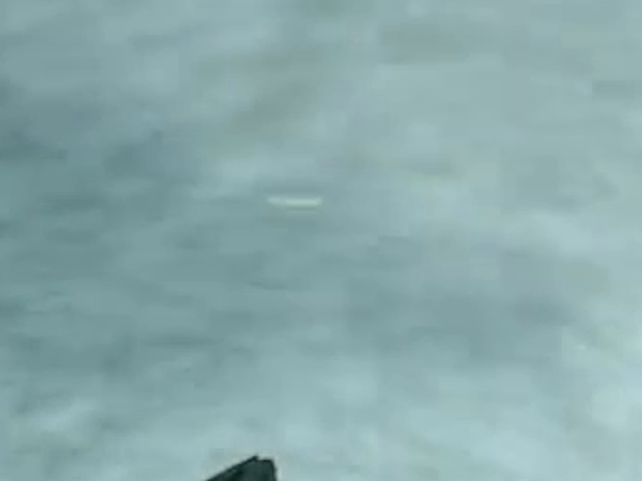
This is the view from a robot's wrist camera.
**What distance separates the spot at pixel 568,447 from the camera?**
It's about 14.7 centimeters away.

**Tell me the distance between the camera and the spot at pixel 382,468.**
About 14.5 centimeters from the camera.

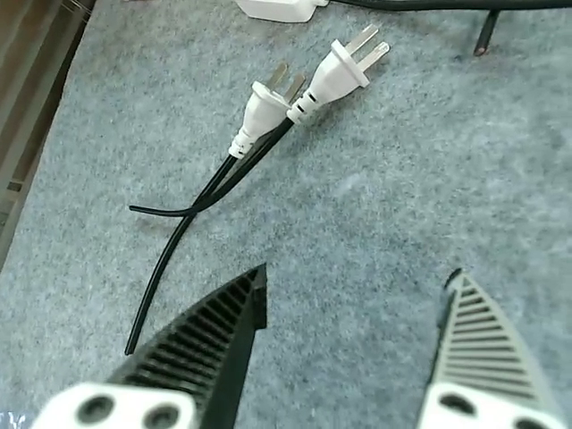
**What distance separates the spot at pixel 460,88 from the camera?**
It's about 15.6 centimeters away.

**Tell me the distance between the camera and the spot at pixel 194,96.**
About 25.2 centimeters from the camera.

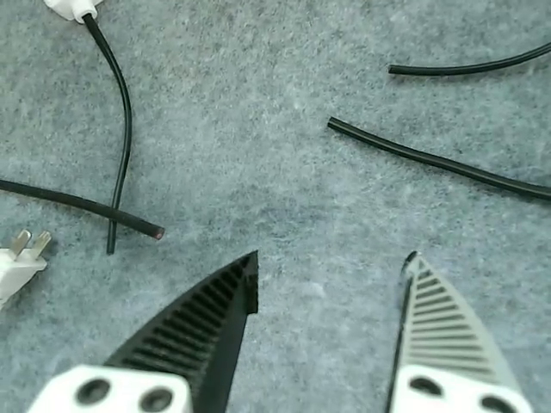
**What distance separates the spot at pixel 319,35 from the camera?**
It's about 17.6 centimeters away.

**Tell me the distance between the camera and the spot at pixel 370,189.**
About 16.7 centimeters from the camera.

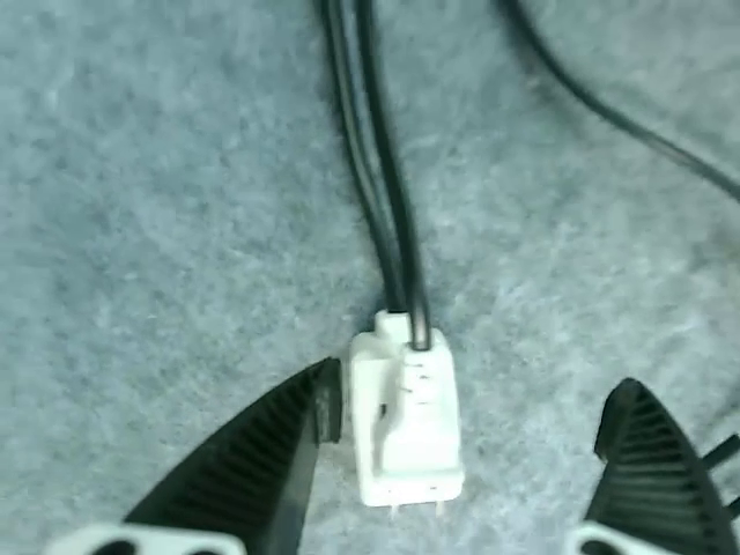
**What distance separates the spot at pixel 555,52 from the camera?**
It's about 13.1 centimeters away.

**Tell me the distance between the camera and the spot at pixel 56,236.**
About 14.0 centimeters from the camera.

